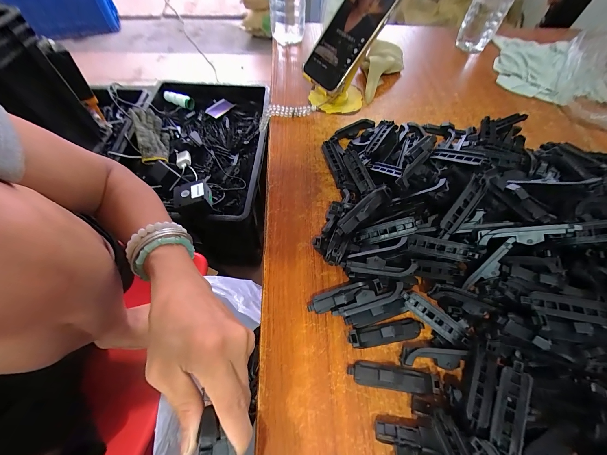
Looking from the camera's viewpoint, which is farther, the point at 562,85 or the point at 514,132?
the point at 562,85

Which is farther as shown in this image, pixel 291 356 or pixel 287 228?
pixel 287 228

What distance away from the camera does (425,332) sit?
0.252m

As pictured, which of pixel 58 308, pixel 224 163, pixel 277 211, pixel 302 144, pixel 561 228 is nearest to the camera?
pixel 58 308

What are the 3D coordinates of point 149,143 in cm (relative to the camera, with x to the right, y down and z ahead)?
(-46.0, -25.3, 76.9)

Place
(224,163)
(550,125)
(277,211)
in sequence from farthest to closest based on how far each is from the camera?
(224,163)
(550,125)
(277,211)

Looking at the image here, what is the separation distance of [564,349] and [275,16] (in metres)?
0.665

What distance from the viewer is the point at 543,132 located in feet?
1.378

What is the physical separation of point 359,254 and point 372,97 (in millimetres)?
313

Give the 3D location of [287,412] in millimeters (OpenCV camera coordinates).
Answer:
(-13, 156, 215)

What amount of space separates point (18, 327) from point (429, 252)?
1.100ft

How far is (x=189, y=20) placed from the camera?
6.432 feet

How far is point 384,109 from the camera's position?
1.454ft

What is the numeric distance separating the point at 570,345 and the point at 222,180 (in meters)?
0.778

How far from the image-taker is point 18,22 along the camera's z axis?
53.5 centimetres

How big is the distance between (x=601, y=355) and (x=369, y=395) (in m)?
0.180

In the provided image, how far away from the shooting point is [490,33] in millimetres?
526

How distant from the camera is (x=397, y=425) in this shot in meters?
0.207

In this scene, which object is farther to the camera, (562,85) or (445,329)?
(562,85)

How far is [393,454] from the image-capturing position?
0.204 meters

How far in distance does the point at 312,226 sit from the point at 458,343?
0.186 m

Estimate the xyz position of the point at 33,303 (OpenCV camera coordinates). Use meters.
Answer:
(-0.170, 0.048, 0.161)

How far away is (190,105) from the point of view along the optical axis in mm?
978
